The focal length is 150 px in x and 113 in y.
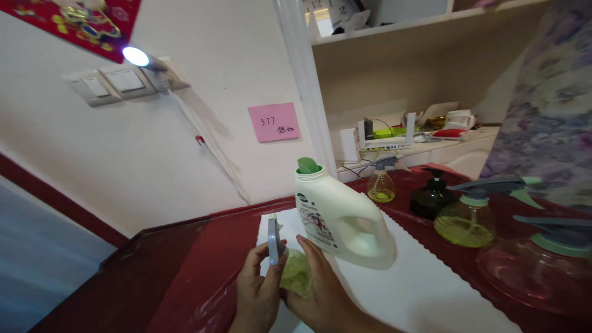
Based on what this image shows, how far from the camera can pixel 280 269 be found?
228 millimetres

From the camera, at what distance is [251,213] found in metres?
0.56

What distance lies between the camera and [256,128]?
0.46 m

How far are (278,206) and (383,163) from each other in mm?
407

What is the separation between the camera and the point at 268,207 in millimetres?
570

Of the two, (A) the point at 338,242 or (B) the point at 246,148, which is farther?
(B) the point at 246,148

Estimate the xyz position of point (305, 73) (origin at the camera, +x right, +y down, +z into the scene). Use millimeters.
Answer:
(40, -336, 401)

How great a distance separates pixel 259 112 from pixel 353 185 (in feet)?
1.59

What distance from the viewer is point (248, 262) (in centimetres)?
22.6

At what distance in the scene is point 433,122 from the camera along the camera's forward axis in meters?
0.82

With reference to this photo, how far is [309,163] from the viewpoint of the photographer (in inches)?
10.70

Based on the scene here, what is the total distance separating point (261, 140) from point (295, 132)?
0.12m

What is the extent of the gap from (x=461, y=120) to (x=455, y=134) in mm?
139

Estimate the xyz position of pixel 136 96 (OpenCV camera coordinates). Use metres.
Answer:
(-0.404, -0.241, 0.382)

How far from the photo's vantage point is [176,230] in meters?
0.55

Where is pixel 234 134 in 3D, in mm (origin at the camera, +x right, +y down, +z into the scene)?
(-181, -134, 462)

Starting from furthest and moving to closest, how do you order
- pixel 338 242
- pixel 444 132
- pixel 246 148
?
pixel 444 132 > pixel 246 148 > pixel 338 242

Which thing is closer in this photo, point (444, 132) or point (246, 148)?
point (246, 148)

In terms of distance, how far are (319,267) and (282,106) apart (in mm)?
502

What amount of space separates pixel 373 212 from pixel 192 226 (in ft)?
2.09

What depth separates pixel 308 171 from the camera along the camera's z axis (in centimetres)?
26.2

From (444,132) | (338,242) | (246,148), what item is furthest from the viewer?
(444,132)
